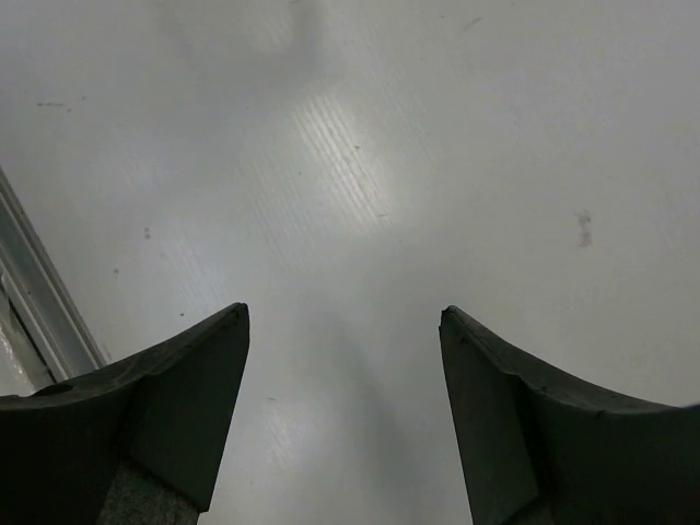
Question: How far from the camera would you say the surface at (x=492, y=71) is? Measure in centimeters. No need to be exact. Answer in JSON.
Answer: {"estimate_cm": 32}

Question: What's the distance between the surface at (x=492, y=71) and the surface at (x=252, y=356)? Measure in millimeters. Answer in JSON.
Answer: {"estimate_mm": 285}

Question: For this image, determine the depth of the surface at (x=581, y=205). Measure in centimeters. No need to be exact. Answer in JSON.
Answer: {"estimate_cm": 32}

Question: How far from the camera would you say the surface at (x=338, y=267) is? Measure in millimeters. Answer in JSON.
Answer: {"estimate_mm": 332}

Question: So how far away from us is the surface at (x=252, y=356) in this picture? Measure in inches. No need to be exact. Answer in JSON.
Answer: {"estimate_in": 13}

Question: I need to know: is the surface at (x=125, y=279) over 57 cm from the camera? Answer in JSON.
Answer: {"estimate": false}

